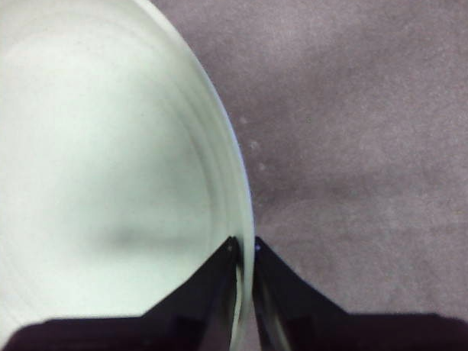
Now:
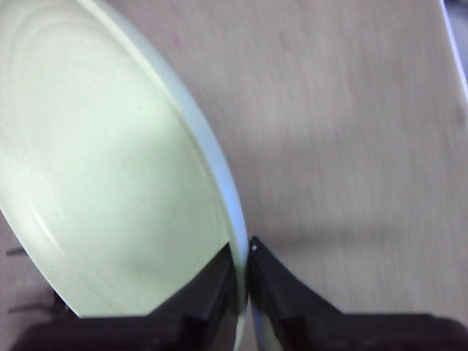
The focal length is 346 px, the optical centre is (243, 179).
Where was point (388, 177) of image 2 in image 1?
[426, 58]
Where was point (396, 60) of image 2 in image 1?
out of view
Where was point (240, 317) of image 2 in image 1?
on the gripper
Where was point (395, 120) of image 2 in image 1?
out of view
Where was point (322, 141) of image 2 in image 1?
[344, 31]
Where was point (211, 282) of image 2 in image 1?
on the gripper
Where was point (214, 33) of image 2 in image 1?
out of view
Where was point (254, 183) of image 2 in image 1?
[275, 96]
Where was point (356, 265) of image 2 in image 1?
[396, 165]
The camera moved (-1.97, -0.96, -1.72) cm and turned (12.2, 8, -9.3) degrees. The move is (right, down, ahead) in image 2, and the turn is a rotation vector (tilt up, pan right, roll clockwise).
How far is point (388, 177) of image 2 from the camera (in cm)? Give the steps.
In image 1: (426, 58)
Lens distortion: small
Without the rotation = (426, 58) rotated by (-12.2, -8, 9.3) degrees = (372, 165)
Shift in x = 372 − 388 = -16 px
Pixels from centre = 372 − 243 = 129 px
Depth = (focal length × move right − pixels from centre × move ahead) ÷ shift = (346 × (-1.97) − 129 × (-1.72)) ÷ (-16) = (-681.62 − (-221.88)) ÷ (-16) = -459.74 ÷ (-16) = 28.7 cm
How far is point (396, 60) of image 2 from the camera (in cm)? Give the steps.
In image 1: out of view, so can't triangulate
Depth ≈ 28.1 cm
